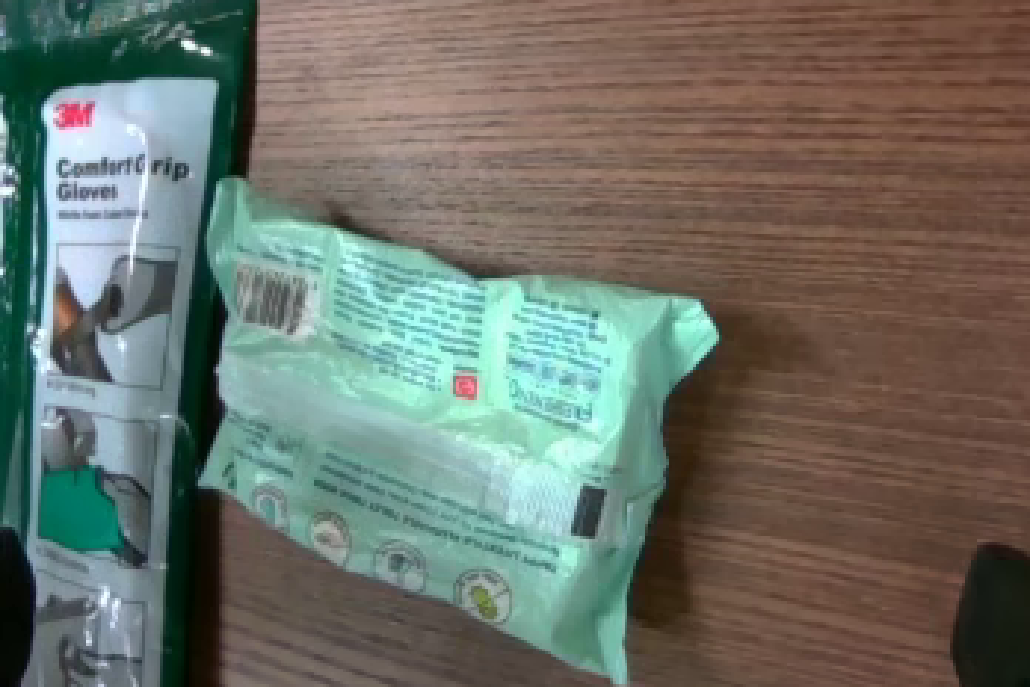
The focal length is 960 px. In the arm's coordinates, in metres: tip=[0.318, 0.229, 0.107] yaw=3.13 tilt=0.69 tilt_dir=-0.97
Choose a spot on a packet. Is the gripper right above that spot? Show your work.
Packet: at (439, 430)
Spot straight below the gripper: (736, 465)
Offset right in the picture: about -0.057 m
Offset up in the picture: about 0.006 m
Picture right, in the arm's axes = (cos(yaw), sin(yaw)) = (cos(3.13), sin(3.13)) = (-1.000, 0.012)
Picture up, in the arm's axes = (-sin(yaw), cos(yaw)) = (-0.012, -1.000)
Move = offset right * picture right + offset up * picture up = -0.057 * (-1.000, 0.012) + 0.006 * (-0.012, -1.000) = (0.057, -0.007) m
Target = tip + move = (0.318, 0.229) + (0.057, -0.007) = (0.375, 0.222) m
Length of the move = sqrt(0.057^2 + (-0.007)^2) = 0.057 m
Lined up (within 0.02 m)? 0.057 >= 0.02, so no
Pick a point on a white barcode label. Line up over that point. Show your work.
White barcode label: at (276, 303)
Spot straight below the gripper: (736, 465)
Offset right in the picture: about -0.101 m
Offset up in the picture: about 0.034 m
Picture right, in the arm's axes = (cos(yaw), sin(yaw)) = (cos(3.13), sin(3.13)) = (-1.000, 0.012)
Picture up, in the arm's axes = (-sin(yaw), cos(yaw)) = (-0.012, -1.000)
Move = offset right * picture right + offset up * picture up = -0.101 * (-1.000, 0.012) + 0.034 * (-0.012, -1.000) = (0.101, -0.035) m
Target = tip + move = (0.318, 0.229) + (0.101, -0.035) = (0.419, 0.194) m
Length of the move = sqrt(0.101^2 + (-0.035)^2) = 0.107 m
Lined up before the move (within 0.02 m)? 0.107 >= 0.02, so no
